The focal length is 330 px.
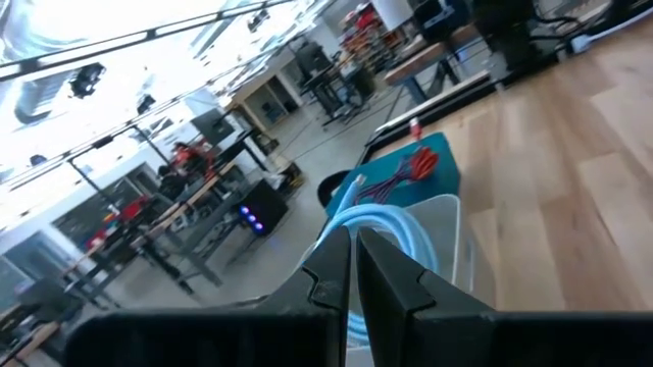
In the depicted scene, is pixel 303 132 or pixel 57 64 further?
pixel 303 132

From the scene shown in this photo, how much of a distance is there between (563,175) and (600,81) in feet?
0.699

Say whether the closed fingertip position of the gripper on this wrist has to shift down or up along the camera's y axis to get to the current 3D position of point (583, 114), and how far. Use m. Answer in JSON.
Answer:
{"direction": "up", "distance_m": 0.112}

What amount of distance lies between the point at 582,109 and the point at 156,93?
4.822m

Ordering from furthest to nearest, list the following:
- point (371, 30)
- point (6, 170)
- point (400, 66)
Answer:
1. point (371, 30)
2. point (6, 170)
3. point (400, 66)

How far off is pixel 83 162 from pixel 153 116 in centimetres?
94.8

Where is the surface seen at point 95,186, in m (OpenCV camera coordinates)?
(-2.633, -0.008, 3.692)

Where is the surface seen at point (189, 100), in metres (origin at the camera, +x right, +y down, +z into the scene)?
(-1.898, -1.177, 4.476)

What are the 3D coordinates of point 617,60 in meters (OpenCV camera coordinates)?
(0.420, -0.183, 0.474)

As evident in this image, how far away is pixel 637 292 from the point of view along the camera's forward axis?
0.748 feet

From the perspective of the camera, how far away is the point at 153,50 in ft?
13.529

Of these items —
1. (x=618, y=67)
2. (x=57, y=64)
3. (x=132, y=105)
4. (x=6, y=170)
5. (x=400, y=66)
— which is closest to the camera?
(x=618, y=67)

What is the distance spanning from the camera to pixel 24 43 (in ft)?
8.740

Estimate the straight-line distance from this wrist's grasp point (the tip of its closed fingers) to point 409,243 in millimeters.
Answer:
190

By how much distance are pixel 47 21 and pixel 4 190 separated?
6.508ft

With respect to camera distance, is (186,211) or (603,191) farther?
(186,211)

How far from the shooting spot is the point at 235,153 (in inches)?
169.51

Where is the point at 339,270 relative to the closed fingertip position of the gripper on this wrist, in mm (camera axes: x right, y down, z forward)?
(-8, -1, -37)

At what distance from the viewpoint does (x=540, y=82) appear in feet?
1.896

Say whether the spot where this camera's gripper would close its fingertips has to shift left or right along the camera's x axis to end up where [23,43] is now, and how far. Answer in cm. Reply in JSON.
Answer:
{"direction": "left", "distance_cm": 248.4}

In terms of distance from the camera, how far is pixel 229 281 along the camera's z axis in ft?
11.200

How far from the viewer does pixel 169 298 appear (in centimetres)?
379.4

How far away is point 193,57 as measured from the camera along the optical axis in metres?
4.707

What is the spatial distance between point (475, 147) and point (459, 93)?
266 millimetres

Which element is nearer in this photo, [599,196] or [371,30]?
[599,196]

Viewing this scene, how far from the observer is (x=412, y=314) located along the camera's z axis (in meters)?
0.059

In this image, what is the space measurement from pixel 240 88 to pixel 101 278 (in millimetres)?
3166
